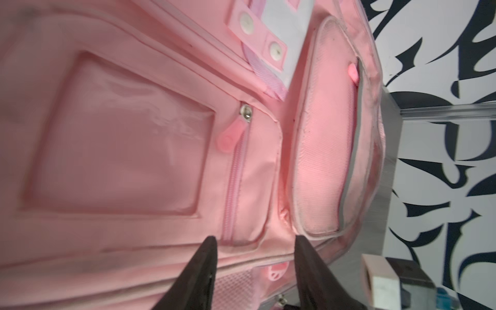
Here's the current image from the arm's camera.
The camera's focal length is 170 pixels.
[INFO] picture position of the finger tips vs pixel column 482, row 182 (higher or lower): Lower.
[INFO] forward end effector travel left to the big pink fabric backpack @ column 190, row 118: 48 millimetres.
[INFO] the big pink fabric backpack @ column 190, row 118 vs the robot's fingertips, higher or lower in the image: Higher.
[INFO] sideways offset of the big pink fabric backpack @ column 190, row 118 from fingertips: 40 millimetres left.
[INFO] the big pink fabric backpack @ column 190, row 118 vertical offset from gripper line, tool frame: 54 millimetres up.
